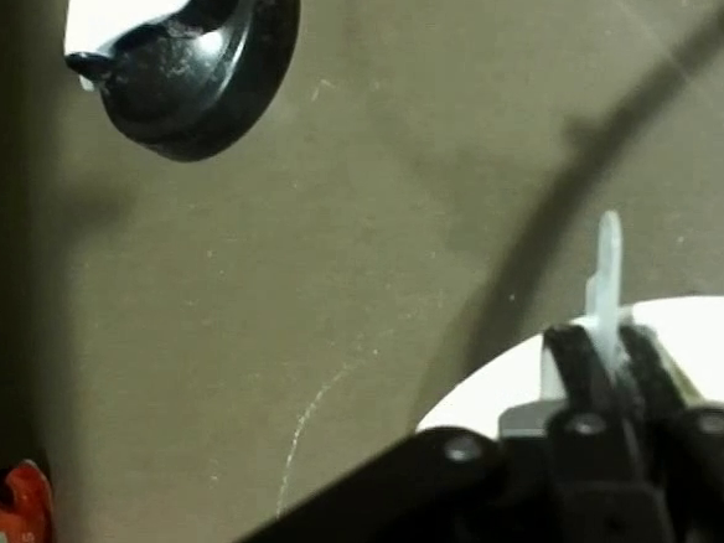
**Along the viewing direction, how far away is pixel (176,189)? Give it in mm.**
Approximately 372 mm

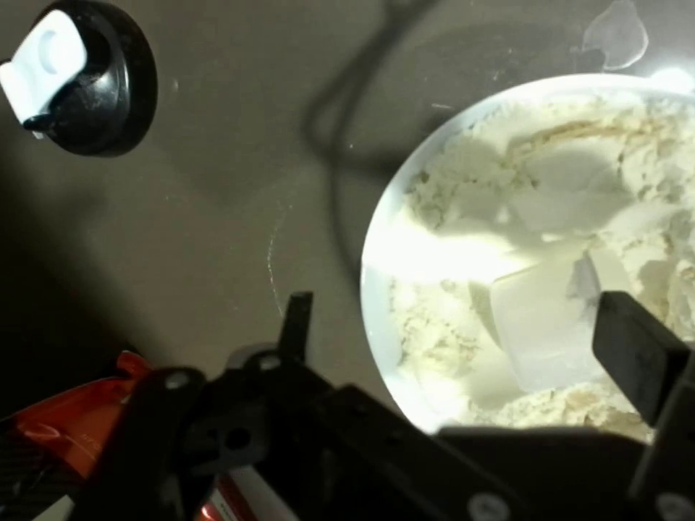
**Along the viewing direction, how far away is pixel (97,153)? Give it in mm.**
Approximately 341 mm

